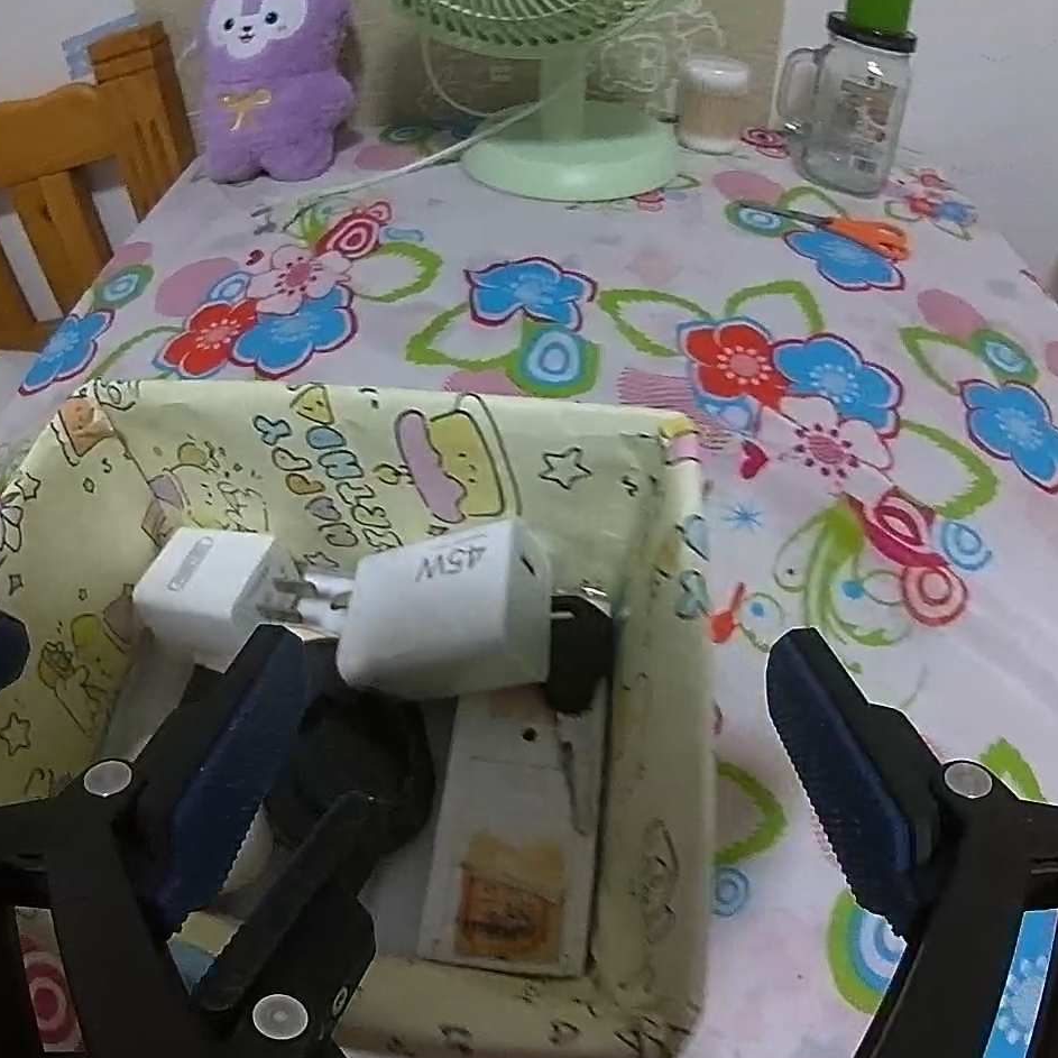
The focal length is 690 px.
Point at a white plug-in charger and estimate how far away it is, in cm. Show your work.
Pixel: (450, 614)
Edge pixels: (430, 539), (456, 694)
Size in the image = sqrt((456 - 430)^2 + (694 - 539)^2) = 157 px
True size ≈ 4.6 cm
Depth = focal length * true size / size in the image = 690 * 4.6 / 157 = 20.2 cm
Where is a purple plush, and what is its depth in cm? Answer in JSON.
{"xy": [275, 11], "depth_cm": 42.9}
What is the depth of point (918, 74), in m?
0.528
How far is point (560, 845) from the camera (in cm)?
16.5
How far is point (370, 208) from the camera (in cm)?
46.4
